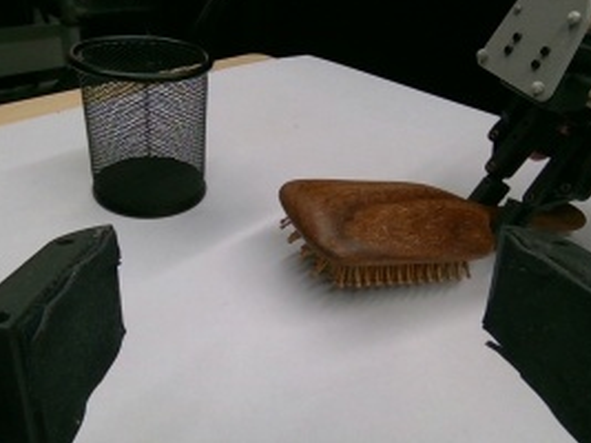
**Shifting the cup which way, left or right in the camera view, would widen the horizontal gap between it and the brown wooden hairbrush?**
left

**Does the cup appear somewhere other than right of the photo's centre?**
yes

